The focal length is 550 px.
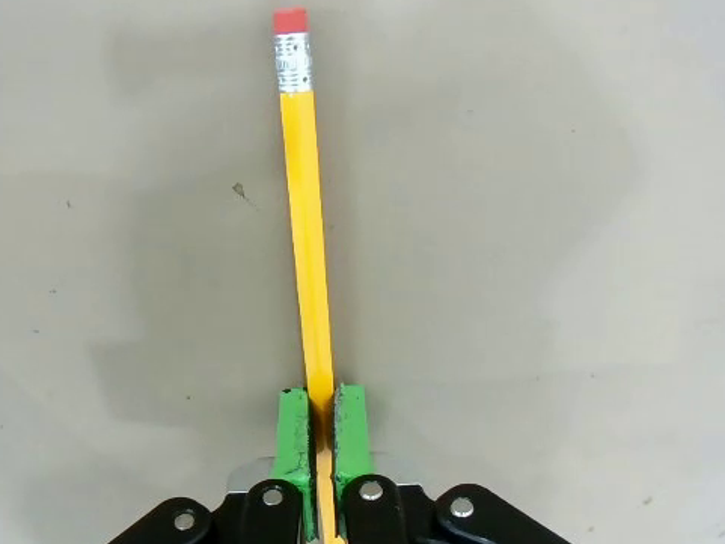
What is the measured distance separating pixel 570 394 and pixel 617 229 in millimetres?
54

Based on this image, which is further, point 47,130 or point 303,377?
point 303,377

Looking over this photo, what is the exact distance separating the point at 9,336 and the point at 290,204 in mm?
92

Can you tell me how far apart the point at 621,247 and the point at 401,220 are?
0.06m

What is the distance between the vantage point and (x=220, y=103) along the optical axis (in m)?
0.11

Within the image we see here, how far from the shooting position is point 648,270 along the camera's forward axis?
140 mm

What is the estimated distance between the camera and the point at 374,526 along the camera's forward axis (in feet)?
0.30

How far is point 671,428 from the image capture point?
0.17 metres

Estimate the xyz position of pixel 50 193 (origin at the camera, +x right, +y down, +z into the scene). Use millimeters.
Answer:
(-75, -20, 117)

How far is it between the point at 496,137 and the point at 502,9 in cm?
3.0

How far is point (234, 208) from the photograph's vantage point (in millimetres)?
124

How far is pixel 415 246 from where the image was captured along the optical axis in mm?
132

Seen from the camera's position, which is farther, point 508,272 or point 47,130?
point 508,272

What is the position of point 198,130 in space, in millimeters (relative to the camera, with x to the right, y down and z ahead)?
(-36, -32, 115)

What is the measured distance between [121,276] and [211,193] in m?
0.03

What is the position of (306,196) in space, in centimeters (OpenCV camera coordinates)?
(-1.2, -1.7, 11.9)

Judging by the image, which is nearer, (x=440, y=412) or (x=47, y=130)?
(x=47, y=130)

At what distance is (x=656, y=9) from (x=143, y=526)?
0.521ft

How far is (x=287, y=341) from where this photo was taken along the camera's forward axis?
0.14m

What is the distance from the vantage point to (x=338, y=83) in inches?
4.46

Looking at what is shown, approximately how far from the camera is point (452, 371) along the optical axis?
5.87 inches
